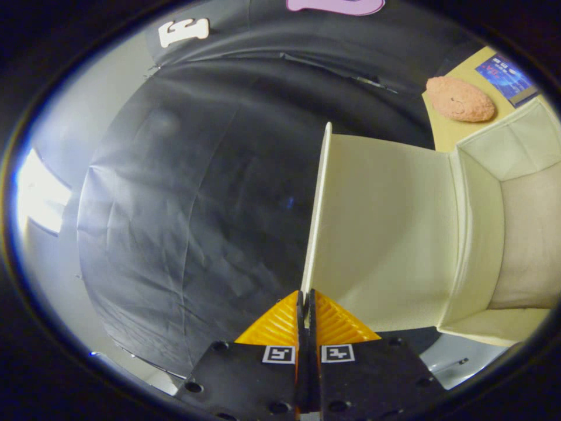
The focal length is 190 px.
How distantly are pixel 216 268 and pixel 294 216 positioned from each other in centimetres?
25.5

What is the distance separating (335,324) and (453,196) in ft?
0.704

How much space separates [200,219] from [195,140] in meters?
0.274

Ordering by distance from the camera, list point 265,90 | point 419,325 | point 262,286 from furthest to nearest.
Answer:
point 265,90
point 262,286
point 419,325

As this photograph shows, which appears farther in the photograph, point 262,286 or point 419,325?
point 262,286

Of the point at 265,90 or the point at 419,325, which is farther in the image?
the point at 265,90

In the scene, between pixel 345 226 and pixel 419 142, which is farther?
pixel 419 142

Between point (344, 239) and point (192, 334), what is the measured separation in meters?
0.639

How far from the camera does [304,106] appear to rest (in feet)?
1.646

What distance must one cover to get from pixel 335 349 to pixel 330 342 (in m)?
0.013

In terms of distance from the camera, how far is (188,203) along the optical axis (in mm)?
485

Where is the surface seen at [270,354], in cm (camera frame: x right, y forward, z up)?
(-0.8, 6.0, -6.9)

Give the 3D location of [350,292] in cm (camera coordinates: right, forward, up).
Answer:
(6.3, 15.5, -8.8)

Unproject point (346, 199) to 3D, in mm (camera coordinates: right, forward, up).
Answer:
(63, 178, 13)

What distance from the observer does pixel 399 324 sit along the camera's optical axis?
136mm

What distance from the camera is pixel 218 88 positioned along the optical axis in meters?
0.519

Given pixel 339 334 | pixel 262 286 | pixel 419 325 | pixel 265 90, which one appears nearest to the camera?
pixel 339 334

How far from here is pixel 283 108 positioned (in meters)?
0.498

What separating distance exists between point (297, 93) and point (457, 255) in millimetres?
635

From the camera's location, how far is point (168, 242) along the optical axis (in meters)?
0.482

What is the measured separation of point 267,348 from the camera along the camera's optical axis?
0.063 m

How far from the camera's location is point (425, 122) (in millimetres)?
494

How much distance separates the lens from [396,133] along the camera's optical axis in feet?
1.638
